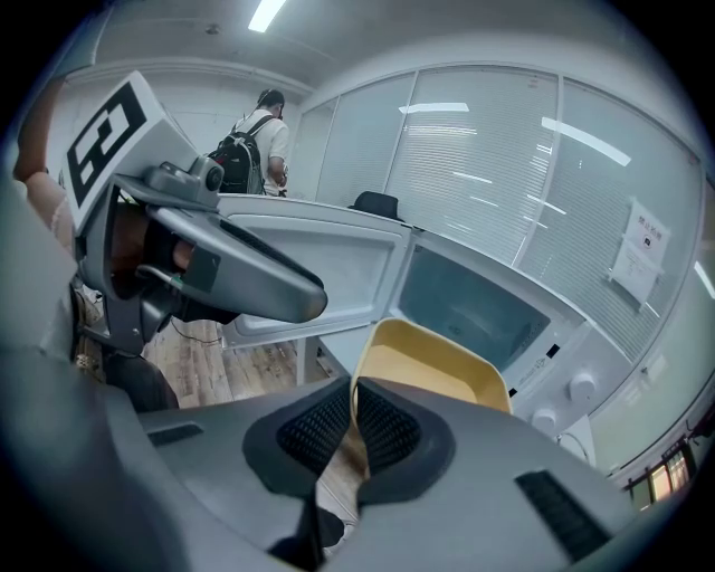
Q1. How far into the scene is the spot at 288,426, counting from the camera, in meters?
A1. 0.057 m

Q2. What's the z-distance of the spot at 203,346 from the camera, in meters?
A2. 0.891 m

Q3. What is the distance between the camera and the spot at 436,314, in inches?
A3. 17.2 in

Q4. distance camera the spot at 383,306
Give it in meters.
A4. 0.399 m

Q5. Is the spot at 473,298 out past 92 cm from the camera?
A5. no

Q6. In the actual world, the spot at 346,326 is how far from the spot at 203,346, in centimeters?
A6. 119.8 cm

